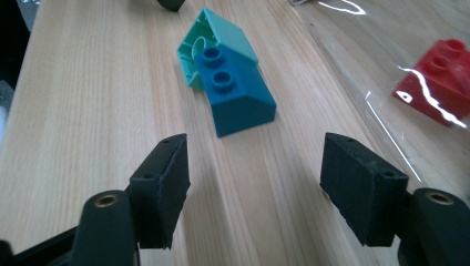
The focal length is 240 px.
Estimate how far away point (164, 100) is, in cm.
13.8
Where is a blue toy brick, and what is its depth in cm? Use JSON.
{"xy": [242, 102], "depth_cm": 10.4}
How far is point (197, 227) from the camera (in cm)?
10.3
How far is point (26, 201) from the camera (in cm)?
11.2
